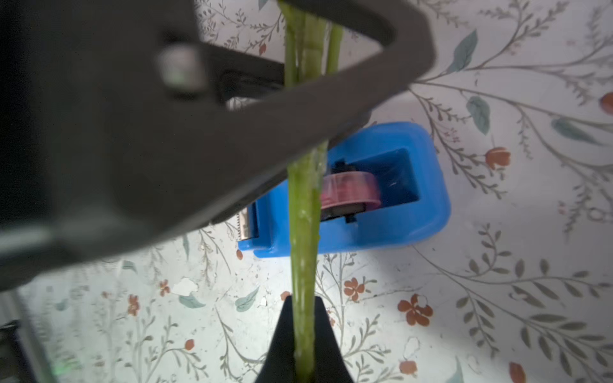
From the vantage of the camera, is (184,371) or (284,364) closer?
(284,364)

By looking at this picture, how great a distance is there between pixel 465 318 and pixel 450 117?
10.9 cm

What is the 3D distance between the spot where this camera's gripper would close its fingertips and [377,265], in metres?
0.06

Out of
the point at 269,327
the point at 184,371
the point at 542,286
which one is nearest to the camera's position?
the point at 542,286

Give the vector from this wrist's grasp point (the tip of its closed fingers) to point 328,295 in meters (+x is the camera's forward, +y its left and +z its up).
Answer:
(0.050, -0.016, -0.017)

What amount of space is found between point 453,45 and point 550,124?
0.229 ft

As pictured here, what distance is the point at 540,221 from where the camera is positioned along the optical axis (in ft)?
0.36

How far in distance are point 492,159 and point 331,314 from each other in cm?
13.1

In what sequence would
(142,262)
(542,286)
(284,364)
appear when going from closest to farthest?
1. (284,364)
2. (542,286)
3. (142,262)

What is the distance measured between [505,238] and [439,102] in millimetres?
82

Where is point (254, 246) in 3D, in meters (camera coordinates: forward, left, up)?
(0.127, 0.029, -0.033)

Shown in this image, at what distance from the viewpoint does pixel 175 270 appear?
20.1cm

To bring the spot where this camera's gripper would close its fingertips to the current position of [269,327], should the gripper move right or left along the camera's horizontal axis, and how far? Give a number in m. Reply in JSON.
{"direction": "left", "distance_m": 0.026}

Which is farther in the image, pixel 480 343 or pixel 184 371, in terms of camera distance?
pixel 184 371

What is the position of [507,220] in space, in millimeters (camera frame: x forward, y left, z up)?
(116, -110, -16)

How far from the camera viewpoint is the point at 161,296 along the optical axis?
20.3 cm

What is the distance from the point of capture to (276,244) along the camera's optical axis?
0.14 meters

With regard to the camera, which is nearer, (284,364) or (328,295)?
(284,364)

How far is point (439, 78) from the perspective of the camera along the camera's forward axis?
0.14 m

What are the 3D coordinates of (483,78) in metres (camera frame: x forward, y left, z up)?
(0.130, -0.109, 0.062)

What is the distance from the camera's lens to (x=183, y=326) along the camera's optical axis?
0.19 meters

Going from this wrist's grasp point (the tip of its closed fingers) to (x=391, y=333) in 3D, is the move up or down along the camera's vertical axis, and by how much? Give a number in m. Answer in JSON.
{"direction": "down", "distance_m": 0.031}

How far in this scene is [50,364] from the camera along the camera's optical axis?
9.96 inches

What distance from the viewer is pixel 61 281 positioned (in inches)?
10.74

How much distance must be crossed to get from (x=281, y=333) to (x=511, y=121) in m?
0.16

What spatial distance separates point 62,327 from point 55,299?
0.129 feet

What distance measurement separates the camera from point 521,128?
0.392ft
